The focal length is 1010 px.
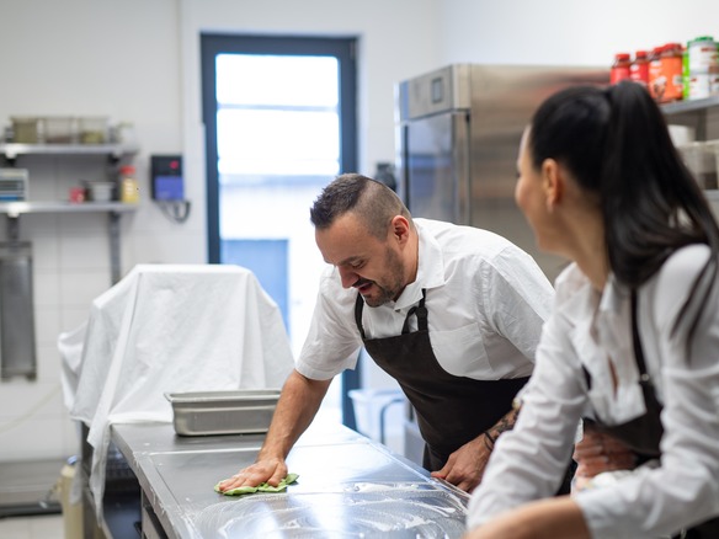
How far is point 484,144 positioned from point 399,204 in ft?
6.38

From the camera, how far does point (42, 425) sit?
5299 millimetres

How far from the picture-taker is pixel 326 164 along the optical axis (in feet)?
18.8

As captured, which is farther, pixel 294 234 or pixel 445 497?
pixel 294 234

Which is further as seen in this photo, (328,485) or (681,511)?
(328,485)

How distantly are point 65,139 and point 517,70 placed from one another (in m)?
2.29

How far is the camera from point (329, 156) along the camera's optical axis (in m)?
5.73

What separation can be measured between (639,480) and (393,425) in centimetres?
472

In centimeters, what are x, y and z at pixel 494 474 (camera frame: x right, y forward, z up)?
(16, 119, -24)

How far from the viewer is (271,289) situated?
5.66 m

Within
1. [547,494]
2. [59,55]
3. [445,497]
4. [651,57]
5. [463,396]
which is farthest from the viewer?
[59,55]

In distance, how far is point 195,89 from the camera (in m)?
5.38

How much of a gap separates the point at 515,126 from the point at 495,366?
2.03m

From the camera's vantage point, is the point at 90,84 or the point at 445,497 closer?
the point at 445,497

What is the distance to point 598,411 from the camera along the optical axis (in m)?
1.20

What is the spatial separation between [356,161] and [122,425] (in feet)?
10.3

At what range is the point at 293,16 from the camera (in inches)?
217

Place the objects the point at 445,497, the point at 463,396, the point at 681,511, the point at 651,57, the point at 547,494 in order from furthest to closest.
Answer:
the point at 651,57
the point at 463,396
the point at 445,497
the point at 547,494
the point at 681,511

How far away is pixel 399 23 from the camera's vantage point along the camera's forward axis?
5.64m

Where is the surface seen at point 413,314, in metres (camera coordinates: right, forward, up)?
(0.12, 2.21, -0.10)

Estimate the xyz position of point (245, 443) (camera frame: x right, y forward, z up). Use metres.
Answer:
(-0.29, 2.55, -0.44)

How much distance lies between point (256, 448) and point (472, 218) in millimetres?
1828

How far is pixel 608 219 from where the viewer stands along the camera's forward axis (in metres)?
1.07
